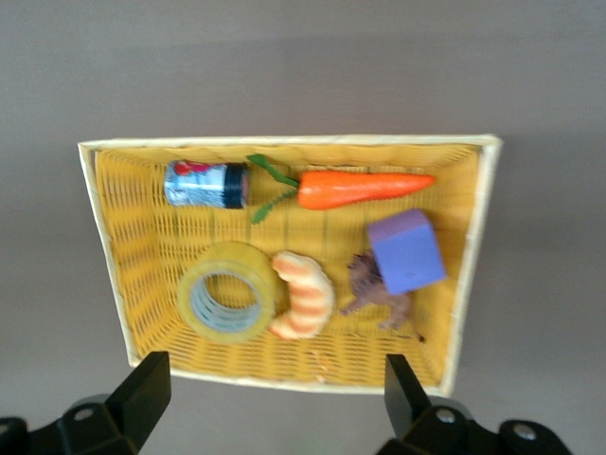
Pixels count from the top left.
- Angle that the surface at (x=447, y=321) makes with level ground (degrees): 71
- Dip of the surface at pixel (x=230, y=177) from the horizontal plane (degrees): 39
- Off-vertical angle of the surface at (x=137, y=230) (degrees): 24
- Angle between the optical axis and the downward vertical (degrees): 21
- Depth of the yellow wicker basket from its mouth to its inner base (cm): 6.5
